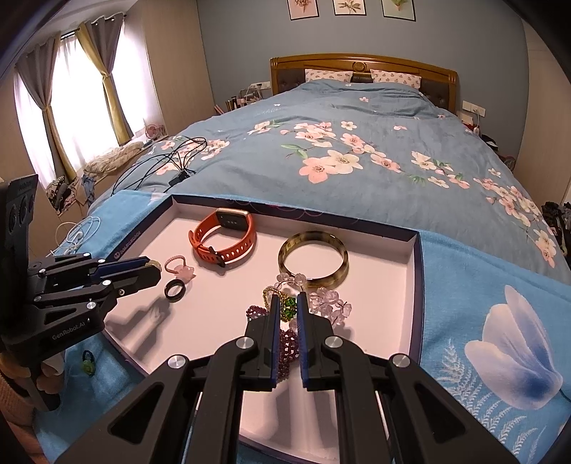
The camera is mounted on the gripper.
What's the distance to the orange watch from the camera position in inches? A rough figure will do. Tell me briefly.
9 inches from the camera.

Determine whether the orange watch is narrower than 3.4 inches.
yes

